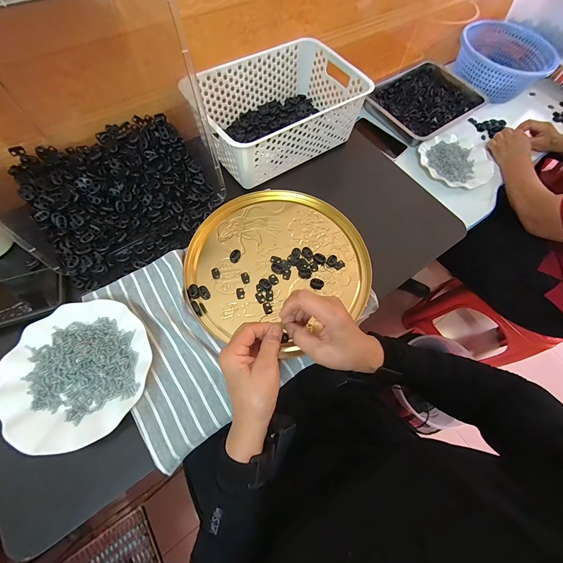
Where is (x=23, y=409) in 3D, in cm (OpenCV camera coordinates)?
(-32.3, 15.9, 33.9)

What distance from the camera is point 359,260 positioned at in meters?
0.47

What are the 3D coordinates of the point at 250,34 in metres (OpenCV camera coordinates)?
(-0.058, -0.455, 0.500)

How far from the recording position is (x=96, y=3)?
14.07 inches

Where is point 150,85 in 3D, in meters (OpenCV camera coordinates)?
(-0.217, -0.324, 0.450)

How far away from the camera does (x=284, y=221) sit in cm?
49.0

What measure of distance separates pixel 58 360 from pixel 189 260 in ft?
0.71

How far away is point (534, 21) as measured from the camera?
101.3cm

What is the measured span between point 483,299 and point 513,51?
33.23 inches

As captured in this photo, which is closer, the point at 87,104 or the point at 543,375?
the point at 87,104

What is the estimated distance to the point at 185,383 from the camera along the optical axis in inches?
14.78

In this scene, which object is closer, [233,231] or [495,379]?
[495,379]

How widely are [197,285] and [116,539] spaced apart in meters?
0.67

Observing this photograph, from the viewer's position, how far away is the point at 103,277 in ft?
1.42

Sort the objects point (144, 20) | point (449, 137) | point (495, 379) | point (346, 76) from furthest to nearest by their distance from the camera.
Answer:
point (449, 137)
point (346, 76)
point (144, 20)
point (495, 379)

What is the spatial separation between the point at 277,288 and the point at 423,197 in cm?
37.2

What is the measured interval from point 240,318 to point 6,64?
0.45m

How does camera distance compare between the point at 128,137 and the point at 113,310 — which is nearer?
the point at 113,310

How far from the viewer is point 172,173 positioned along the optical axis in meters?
0.47

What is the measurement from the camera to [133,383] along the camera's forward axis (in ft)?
1.15

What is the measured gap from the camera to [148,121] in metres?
0.47

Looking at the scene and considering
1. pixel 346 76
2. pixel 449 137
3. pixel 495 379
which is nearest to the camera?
pixel 495 379

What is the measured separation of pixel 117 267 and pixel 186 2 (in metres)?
0.44
